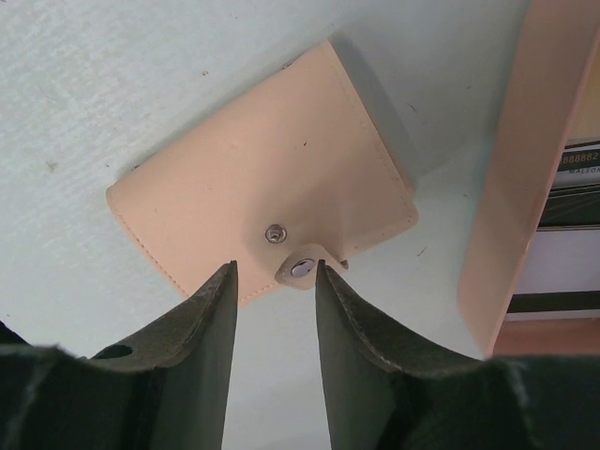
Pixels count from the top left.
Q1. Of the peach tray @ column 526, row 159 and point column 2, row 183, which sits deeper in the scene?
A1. point column 2, row 183

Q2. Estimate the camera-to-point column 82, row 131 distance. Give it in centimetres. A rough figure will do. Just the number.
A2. 16

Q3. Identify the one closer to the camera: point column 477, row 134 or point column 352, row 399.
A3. point column 352, row 399

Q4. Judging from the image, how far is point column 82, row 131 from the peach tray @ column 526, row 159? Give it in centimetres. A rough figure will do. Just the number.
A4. 16

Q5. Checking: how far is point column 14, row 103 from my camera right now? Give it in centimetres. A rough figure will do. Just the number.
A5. 15

